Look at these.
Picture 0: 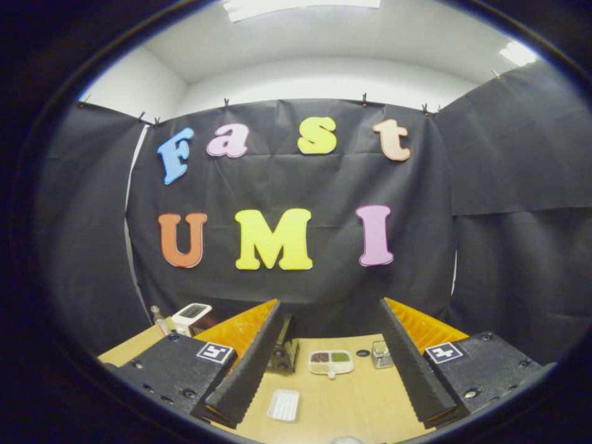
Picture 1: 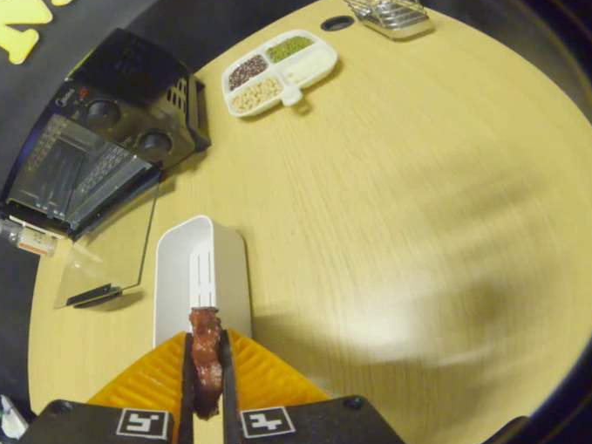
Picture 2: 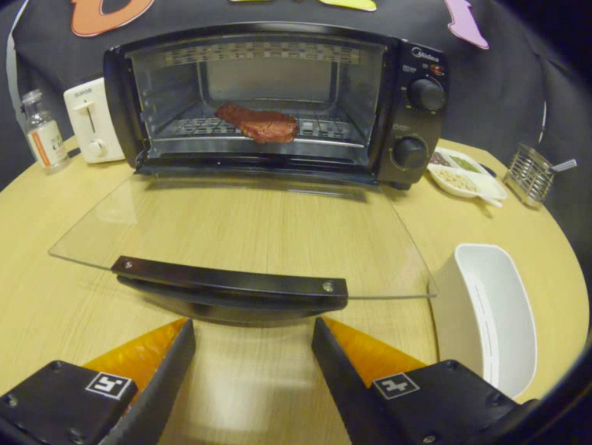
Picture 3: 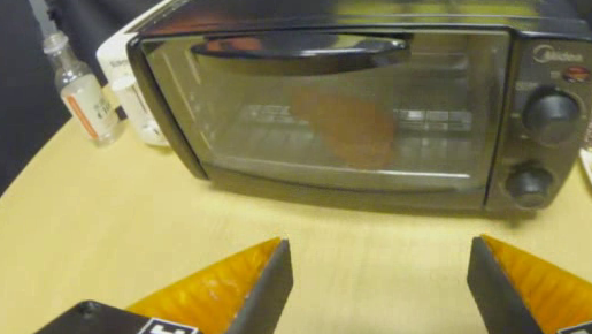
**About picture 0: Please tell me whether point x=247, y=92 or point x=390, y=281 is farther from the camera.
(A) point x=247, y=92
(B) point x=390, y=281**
A

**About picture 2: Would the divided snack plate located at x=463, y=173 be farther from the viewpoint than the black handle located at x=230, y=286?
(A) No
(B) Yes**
B

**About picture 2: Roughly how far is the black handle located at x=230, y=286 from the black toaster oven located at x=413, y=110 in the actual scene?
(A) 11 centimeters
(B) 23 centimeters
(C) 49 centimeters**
B

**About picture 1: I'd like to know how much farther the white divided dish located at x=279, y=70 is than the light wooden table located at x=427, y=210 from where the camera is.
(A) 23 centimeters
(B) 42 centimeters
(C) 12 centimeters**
C

